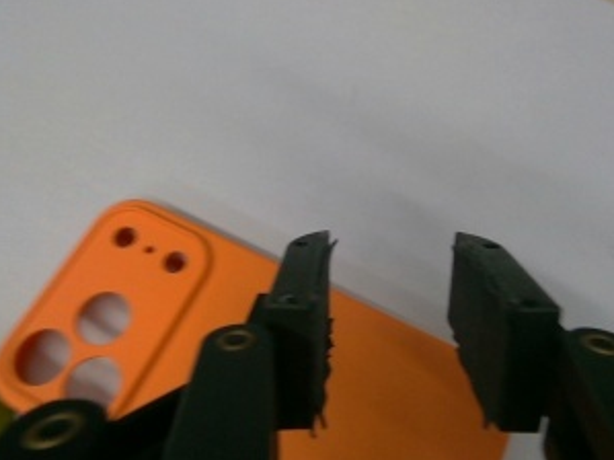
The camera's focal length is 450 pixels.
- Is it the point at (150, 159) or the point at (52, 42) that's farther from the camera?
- The point at (52, 42).
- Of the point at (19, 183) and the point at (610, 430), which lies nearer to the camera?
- The point at (610, 430).
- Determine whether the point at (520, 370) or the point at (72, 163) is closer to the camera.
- The point at (520, 370).
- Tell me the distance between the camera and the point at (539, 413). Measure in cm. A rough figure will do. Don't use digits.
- Seven centimetres.
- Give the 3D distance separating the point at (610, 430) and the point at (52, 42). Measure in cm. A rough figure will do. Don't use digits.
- Twenty-five centimetres.
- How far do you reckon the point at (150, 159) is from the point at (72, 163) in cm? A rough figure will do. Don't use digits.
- Three centimetres.
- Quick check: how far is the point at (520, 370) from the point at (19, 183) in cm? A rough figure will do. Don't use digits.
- Nineteen centimetres.
